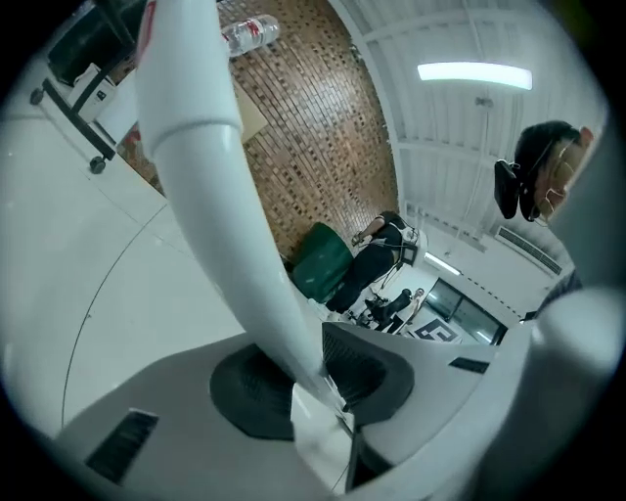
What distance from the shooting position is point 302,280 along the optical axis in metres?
1.459

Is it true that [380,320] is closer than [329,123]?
No

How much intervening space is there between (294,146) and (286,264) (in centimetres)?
127.8

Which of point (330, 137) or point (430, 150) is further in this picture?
point (430, 150)

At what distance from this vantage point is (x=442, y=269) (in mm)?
3174

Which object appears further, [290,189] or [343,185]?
[343,185]

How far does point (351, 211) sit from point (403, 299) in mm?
1767

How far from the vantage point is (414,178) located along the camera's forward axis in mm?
2251

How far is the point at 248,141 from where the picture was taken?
0.953 m

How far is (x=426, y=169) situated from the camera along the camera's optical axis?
1914 mm

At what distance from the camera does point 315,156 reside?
1306mm

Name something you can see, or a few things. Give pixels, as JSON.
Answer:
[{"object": "handle", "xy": [211, 186]}]

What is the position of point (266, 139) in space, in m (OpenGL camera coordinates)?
(-0.329, 0.867, -1.012)

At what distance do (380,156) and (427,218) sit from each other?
6.050 ft

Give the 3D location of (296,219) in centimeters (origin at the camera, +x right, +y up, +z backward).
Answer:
(-11.3, 28.9, -155.4)

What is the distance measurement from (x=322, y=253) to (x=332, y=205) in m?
0.690

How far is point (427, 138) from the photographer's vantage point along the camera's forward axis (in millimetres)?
1510

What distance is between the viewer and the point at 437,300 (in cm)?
323.0
